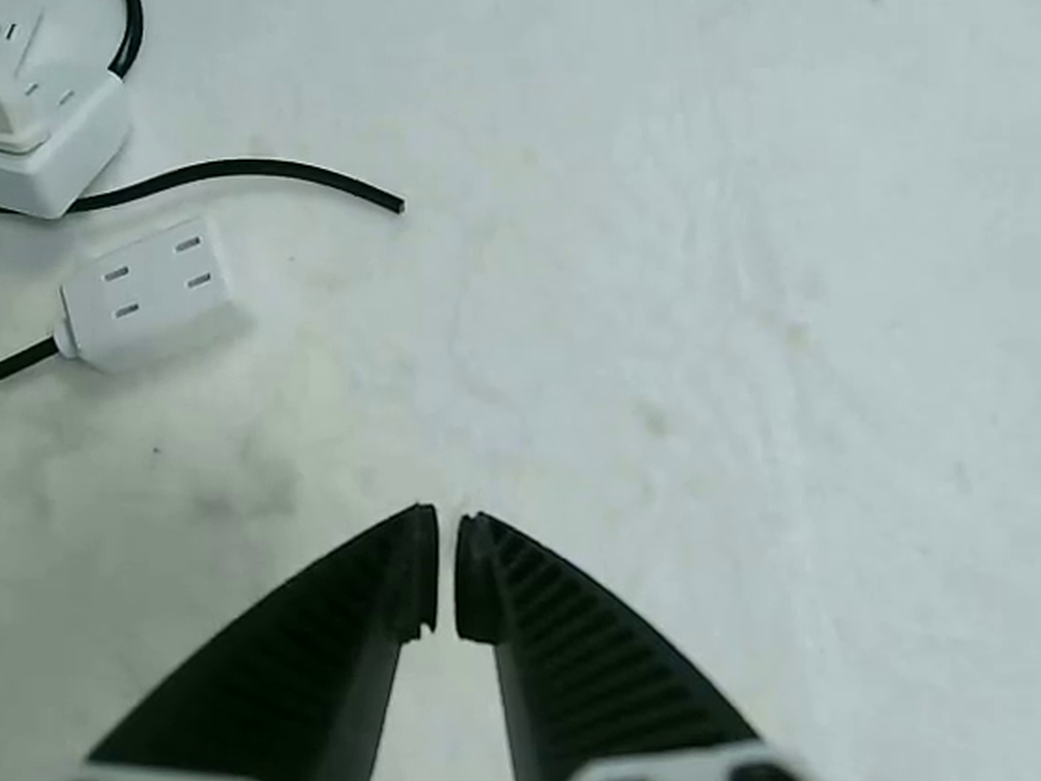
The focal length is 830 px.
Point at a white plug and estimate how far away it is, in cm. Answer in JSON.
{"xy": [154, 299], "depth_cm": 23.1}
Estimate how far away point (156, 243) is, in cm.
23.4
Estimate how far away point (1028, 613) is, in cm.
21.5
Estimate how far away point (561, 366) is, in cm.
24.0
